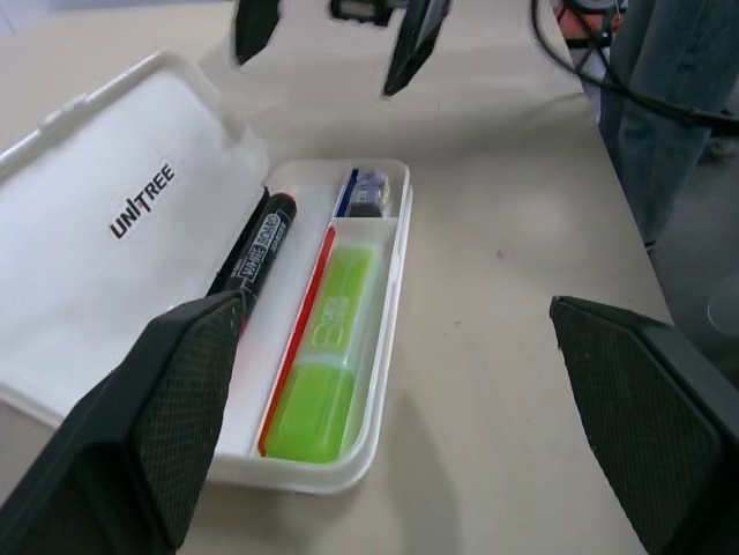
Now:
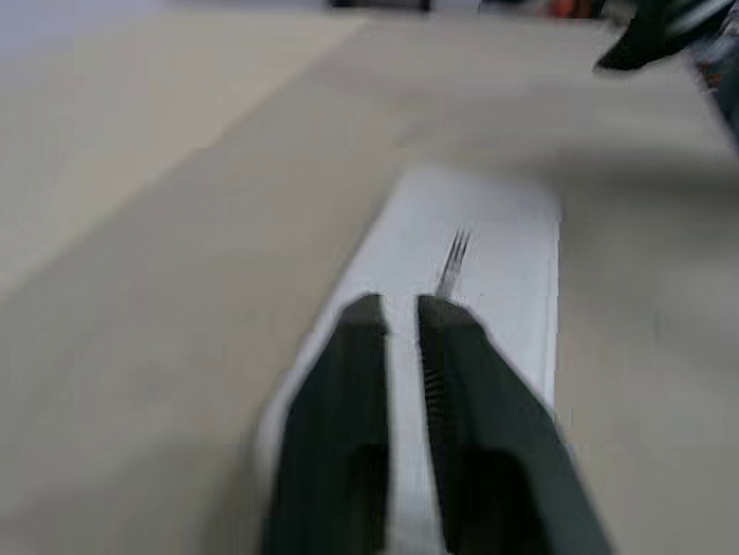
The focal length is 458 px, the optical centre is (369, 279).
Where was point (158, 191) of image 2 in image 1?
hidden
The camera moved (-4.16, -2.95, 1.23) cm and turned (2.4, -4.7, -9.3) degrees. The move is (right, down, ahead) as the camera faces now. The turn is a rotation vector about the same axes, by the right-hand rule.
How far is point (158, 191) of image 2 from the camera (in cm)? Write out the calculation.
Same point in image 1: hidden, so can't triangulate
Depth ≈ 32.5 cm
